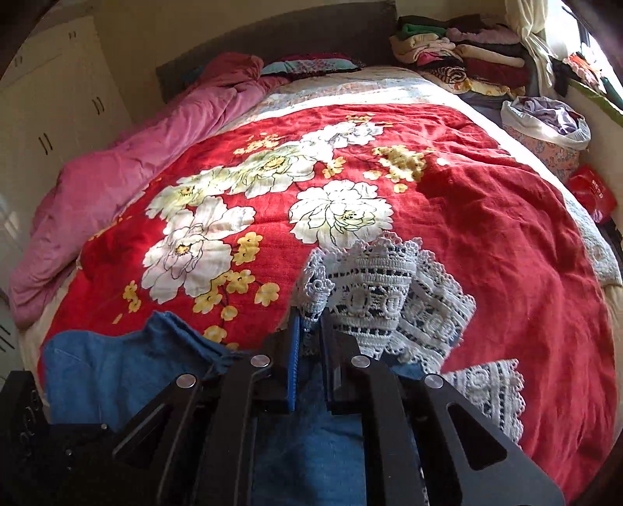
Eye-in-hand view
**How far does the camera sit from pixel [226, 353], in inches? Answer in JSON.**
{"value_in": 6.4}

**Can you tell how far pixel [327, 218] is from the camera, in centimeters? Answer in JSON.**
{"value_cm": 24.8}

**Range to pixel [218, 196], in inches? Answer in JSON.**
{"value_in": 12.6}

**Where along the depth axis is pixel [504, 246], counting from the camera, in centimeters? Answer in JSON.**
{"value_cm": 15.5}

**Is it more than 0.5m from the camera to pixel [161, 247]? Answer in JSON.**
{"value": false}

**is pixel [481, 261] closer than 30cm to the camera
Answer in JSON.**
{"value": true}

